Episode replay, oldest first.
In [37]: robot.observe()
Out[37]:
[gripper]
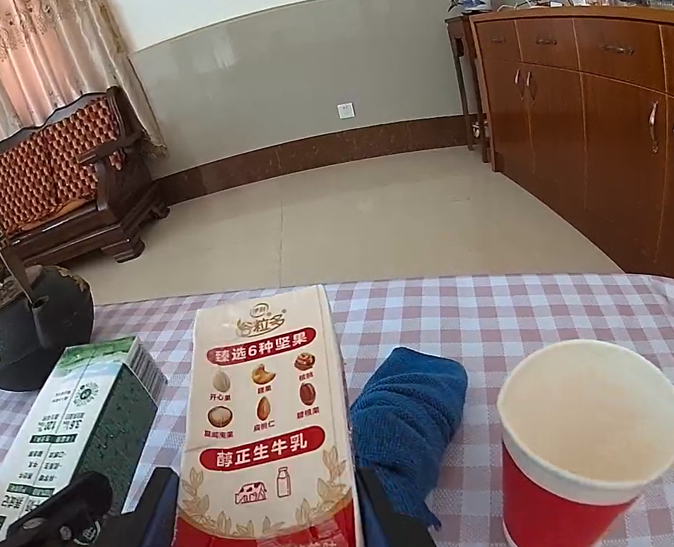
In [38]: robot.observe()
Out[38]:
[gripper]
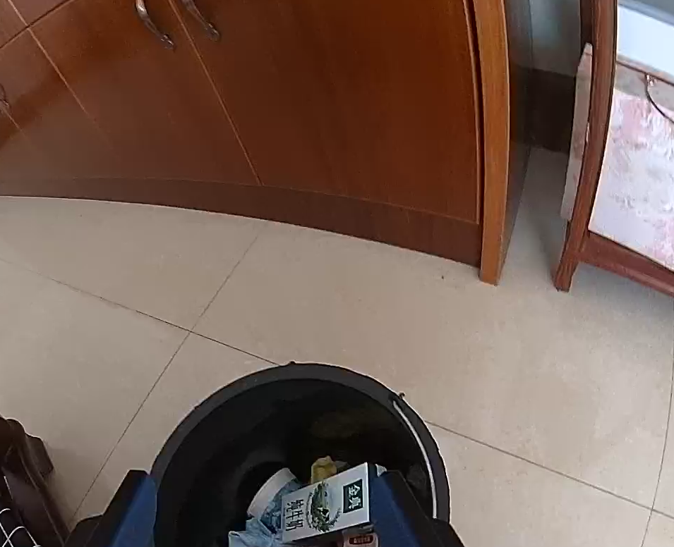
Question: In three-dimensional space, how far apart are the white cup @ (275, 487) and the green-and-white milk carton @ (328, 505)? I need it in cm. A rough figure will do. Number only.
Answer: 10

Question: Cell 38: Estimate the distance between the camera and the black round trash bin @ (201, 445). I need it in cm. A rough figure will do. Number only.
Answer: 34

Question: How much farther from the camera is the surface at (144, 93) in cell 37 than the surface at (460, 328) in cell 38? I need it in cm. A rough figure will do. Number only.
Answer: 155

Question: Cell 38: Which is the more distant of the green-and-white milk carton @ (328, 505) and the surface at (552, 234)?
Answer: surface at (552, 234)

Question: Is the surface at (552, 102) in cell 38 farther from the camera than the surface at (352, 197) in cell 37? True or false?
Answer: false

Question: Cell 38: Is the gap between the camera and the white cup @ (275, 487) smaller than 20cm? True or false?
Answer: false

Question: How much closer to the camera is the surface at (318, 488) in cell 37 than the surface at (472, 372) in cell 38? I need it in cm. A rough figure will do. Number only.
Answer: 47

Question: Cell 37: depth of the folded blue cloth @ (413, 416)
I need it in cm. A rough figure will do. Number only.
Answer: 17

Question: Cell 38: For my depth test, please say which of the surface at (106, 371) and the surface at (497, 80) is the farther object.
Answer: surface at (106, 371)

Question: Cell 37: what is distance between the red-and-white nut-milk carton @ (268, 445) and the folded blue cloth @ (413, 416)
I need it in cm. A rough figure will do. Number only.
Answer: 8

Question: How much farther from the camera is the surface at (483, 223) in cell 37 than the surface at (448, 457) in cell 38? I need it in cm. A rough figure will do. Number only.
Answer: 100

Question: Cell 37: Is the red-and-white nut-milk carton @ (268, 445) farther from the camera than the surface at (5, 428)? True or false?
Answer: false

